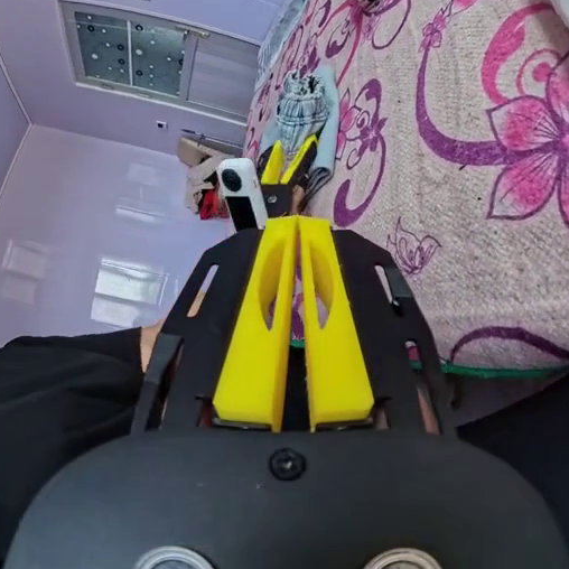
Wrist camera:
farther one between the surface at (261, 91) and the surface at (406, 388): surface at (261, 91)
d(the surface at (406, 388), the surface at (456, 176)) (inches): 8
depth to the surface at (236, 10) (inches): 48
